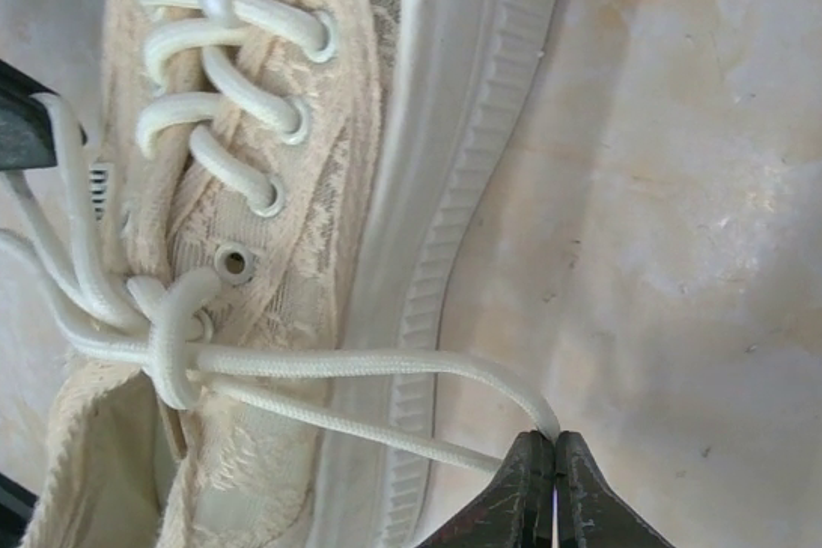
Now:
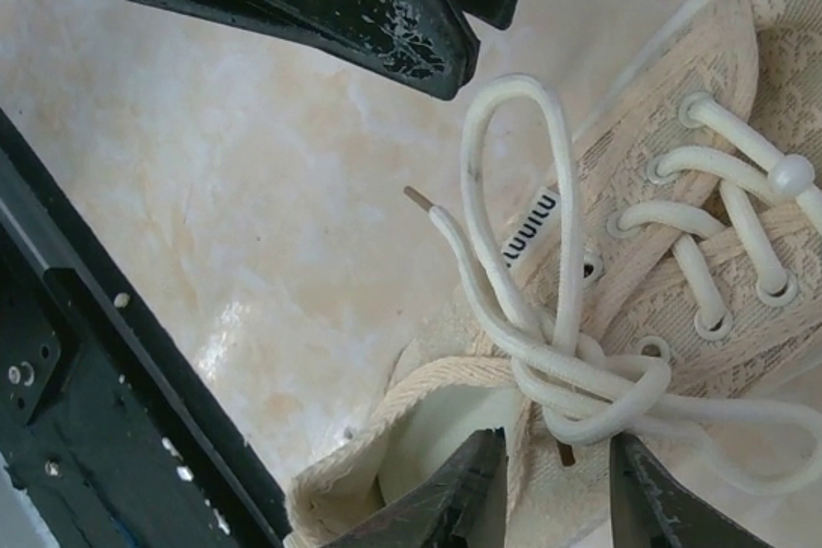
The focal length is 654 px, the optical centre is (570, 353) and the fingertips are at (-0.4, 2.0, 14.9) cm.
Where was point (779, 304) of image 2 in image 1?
[303, 137]
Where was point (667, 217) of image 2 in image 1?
[161, 119]
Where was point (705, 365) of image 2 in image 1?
[281, 244]
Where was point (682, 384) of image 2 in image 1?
[275, 276]
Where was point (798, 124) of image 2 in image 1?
out of view
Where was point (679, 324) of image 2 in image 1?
[240, 218]
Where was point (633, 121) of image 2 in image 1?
[122, 50]
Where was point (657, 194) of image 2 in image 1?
[157, 105]
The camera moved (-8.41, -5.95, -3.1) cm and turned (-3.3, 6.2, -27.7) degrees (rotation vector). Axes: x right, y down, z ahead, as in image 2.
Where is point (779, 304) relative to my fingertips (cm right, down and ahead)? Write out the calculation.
Match in image 1: (303, 137)
Lens distortion: small
Without the rotation = (303, 137) rotated by (3.3, -6.2, 27.7) degrees = (364, -39)
Disparity in x = 364 - 779 = -415 px
Pixels from centre = 364 - 570 = -206 px
Depth = (focal length × move right - pixels from centre × move ahead) / disparity = (654 × (-8.41) - (-206) × (-3.1)) / (-415) = (-5500.14 - 638.6) / (-415) = -6138.74 / (-415) = 14.8 cm
Right of the camera = (x - centre x) × depth / focal length = (779 - 570) × 14.8 / 654 = 4.7 cm
Down from the camera = (y - centre y) × depth / focal length = (304 - 353) × 14.8 / 654 = -1.1 cm
From the fingertips = (right, down, depth) - fingertips = (4.7, -1.1, 14.8) - (-0.4, 2.0, 14.9) = (5.1, -3.1, -0.1) cm
Is that point where the fingertips would close? no
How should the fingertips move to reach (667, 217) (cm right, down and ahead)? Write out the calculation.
Match in image 1: (161, 119)
Lens distortion: small
Without the rotation = (161, 119) rotated by (3.3, -6.2, 27.7) degrees = (229, -140)
Disparity in x = 229 - 667 = -438 px
Pixels from centre = 229 - 570 = -341 px
Depth = (focal length × move right - pixels from centre × move ahead) / disparity = (654 × (-8.41) - (-341) × (-3.1)) / (-438) = (-5500.14 - 1057.1) / (-438) = -6557.24 / (-438) = 15.0 cm
Right of the camera = (x - centre x) × depth / focal length = (667 - 570) × 15.0 / 654 = 2.2 cm
Down from the camera = (y - centre y) × depth / focal length = (217 - 353) × 15.0 / 654 = -3.1 cm
From the fingertips = (right, down, depth) - fingertips = (2.2, -3.1, 15.0) - (-0.4, 2.0, 14.9) = (2.6, -5.1, 0.1) cm
Is that point where the fingertips would close? no
